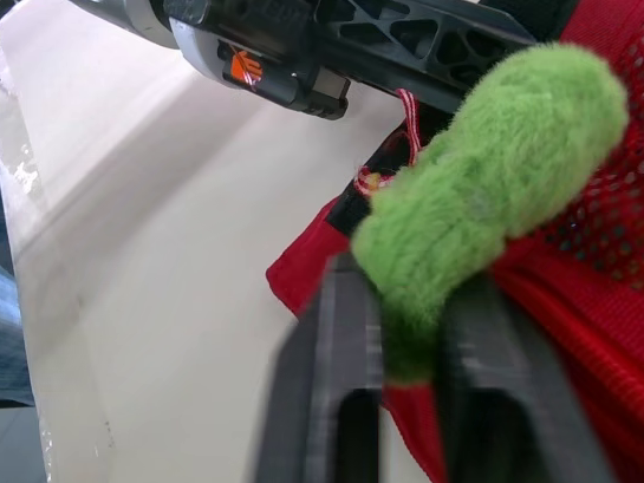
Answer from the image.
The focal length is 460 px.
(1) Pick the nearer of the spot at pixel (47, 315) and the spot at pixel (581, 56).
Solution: The spot at pixel (581, 56).
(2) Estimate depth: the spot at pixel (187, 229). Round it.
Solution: 20 cm.
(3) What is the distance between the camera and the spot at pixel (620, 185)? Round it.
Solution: 9 cm.
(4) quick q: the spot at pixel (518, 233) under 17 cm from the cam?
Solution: Yes.
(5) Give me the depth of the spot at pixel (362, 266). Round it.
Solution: 7 cm.
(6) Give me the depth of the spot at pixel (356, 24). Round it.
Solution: 12 cm.
